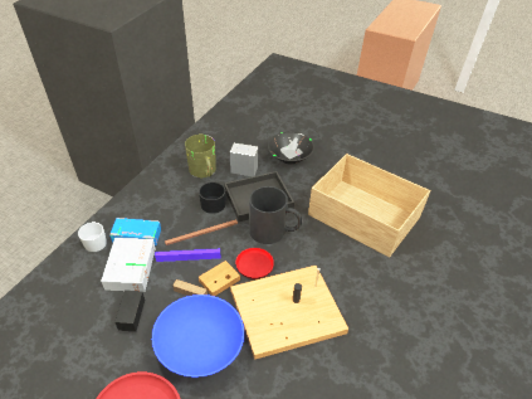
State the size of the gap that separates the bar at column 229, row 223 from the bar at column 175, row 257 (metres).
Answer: 0.036
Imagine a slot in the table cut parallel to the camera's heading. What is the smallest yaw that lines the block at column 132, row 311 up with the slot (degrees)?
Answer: 2
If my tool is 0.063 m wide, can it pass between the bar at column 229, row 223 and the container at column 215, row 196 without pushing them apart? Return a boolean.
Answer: False
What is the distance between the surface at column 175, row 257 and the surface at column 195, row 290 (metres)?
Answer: 0.106
